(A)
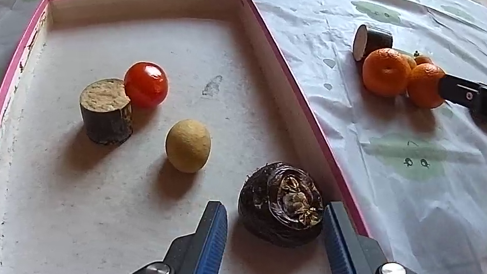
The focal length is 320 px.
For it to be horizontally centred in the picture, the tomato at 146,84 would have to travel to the right.
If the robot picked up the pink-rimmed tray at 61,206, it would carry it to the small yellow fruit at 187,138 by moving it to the right in the frame.
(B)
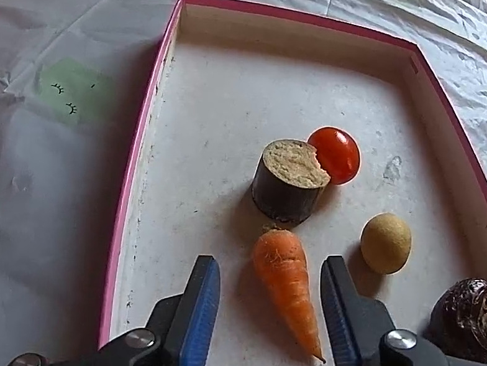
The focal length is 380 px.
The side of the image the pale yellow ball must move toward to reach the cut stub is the left.
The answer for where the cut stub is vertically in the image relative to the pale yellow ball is up.
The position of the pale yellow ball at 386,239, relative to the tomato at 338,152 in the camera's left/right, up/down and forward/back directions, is 1.8 cm to the right, 4.0 cm down and 2.5 cm back.
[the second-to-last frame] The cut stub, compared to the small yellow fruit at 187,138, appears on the left side in the image.
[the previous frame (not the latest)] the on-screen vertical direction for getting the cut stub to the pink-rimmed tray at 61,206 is down
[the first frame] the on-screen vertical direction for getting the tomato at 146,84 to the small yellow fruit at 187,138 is down
